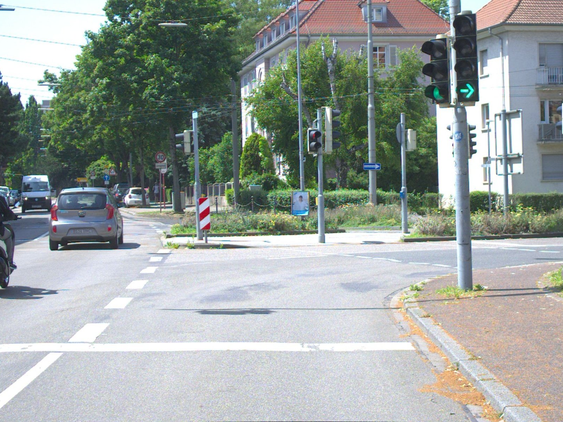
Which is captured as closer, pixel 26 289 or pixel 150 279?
pixel 26 289

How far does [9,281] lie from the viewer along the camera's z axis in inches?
640

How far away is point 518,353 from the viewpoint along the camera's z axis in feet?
32.4

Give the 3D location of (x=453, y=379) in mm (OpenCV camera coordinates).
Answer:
(1321, 1283, 9233)

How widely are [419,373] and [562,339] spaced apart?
177 centimetres

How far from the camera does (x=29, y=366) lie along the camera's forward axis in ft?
32.4

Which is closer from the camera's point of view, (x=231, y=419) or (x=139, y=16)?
(x=231, y=419)

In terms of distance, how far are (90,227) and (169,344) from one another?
16994 mm

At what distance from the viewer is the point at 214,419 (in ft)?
25.1

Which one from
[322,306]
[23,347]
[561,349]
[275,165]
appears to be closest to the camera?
[561,349]

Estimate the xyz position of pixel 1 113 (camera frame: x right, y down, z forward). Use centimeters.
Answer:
(-1766, -610, 7643)

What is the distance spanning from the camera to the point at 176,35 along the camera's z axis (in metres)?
64.3

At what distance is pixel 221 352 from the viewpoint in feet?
34.7

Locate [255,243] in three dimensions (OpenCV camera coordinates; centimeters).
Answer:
(-60, 76, 2818)

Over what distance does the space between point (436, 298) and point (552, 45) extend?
51.0 meters

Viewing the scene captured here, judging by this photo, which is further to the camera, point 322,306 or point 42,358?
point 322,306

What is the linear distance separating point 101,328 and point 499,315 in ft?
13.4

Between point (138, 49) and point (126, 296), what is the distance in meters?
48.0

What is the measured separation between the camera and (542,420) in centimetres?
723

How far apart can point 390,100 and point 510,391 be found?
2044 inches

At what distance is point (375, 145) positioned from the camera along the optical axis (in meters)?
61.0

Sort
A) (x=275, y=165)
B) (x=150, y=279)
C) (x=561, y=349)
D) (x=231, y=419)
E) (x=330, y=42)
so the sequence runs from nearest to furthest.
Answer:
(x=231, y=419)
(x=561, y=349)
(x=150, y=279)
(x=330, y=42)
(x=275, y=165)

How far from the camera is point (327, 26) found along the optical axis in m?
77.7
